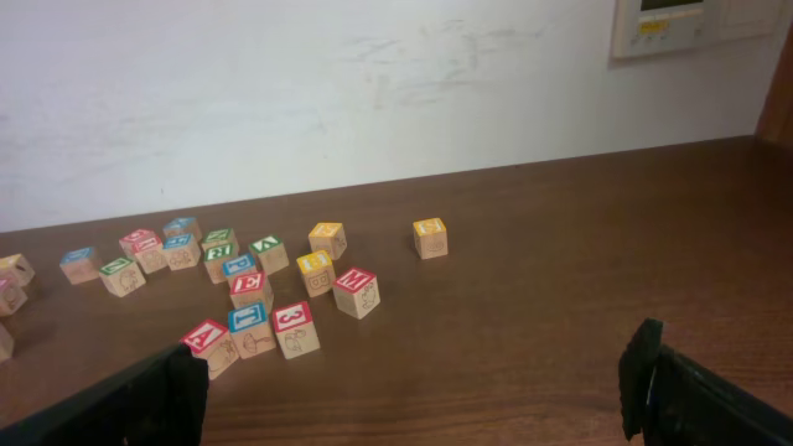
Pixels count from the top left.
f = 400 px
How far off is the cube at column 252, row 332 from whoever took this picture?
(1) 33cm
(2) 16cm
(3) 8cm
(4) 4cm
1
To pick up the cube at column 252, row 332, how wide is it across?
(1) 16cm
(2) 5cm
(3) 3cm
(4) 9cm
3
What distance separates the block at column 293, row 322 from the camera?
(1) 33cm
(2) 58cm
(3) 102cm
1
Let's figure out how wide the block at column 293, row 322 is.
3cm
